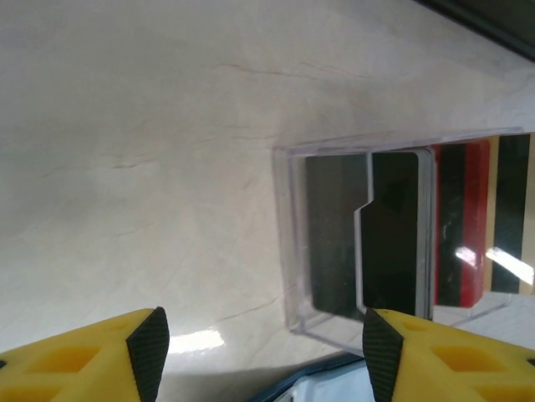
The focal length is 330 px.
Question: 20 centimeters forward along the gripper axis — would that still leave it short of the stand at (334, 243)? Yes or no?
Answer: No

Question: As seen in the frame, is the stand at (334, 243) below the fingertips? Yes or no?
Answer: No.

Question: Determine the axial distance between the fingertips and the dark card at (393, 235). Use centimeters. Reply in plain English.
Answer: Depth-wise, along the approach, the dark card at (393, 235) lies in front of the fingers by 5.8 centimeters.

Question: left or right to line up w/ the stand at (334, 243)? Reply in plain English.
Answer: To bring the tool in line with the stand at (334, 243), nudge it right.

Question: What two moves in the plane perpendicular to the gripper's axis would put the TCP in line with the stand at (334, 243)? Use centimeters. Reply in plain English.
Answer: To line the gripper up with the stand at (334, 243) in its own frame, it should move 3.6 centimeters right and 2.0 centimeters down.

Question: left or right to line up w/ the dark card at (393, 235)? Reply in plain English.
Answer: To grasp the dark card at (393, 235), the jaws have to slide right.

